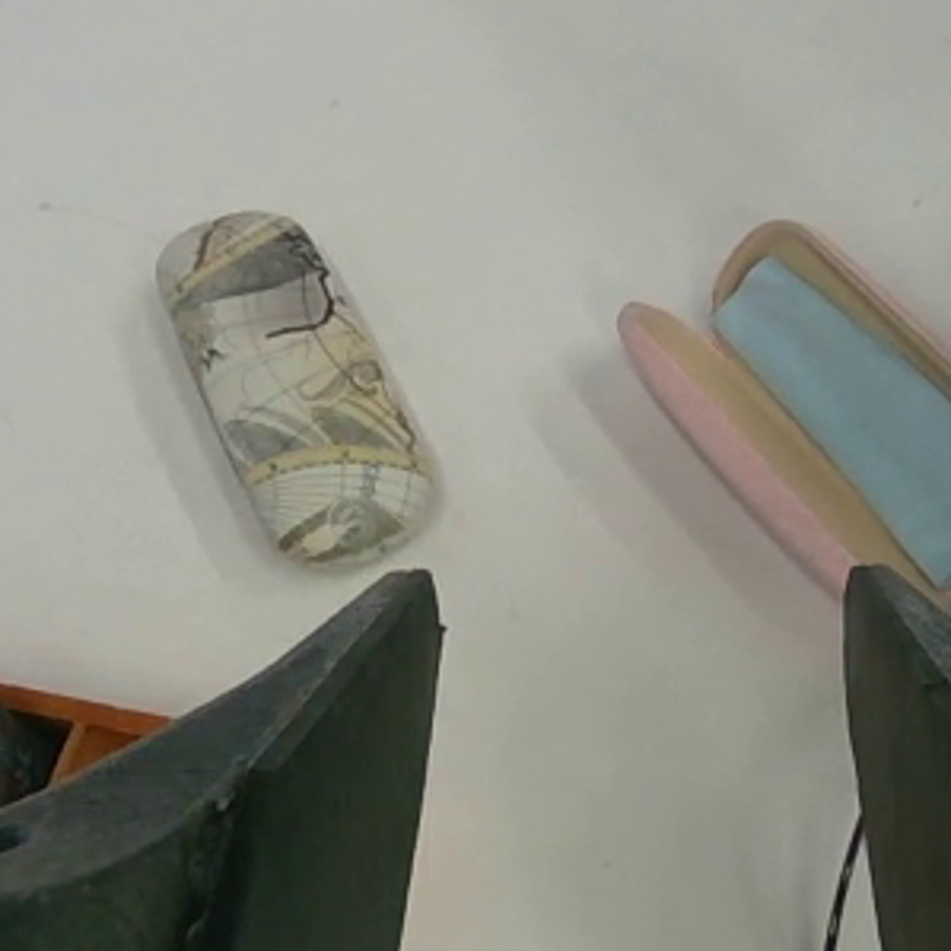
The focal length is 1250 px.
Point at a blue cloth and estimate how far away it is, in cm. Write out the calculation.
Location: (949, 497)
Edges: (832, 456), (916, 369)
Size in the image = sqrt((916 - 832)^2 + (456 - 369)^2) = 121 px
True size ≈ 4.3 cm
Depth = focal length * true size / size in the image = 1250 * 4.3 / 121 = 44.4 cm
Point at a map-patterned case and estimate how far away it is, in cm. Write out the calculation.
Location: (322, 437)
Edges: (217, 425), (373, 347)
Size in the image = sqrt((373 - 217)^2 + (425 - 347)^2) = 174 px
True size ≈ 6.1 cm
Depth = focal length * true size / size in the image = 1250 * 6.1 / 174 = 43.8 cm
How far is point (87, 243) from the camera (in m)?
0.515
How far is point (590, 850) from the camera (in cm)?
38.8
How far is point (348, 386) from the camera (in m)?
0.437
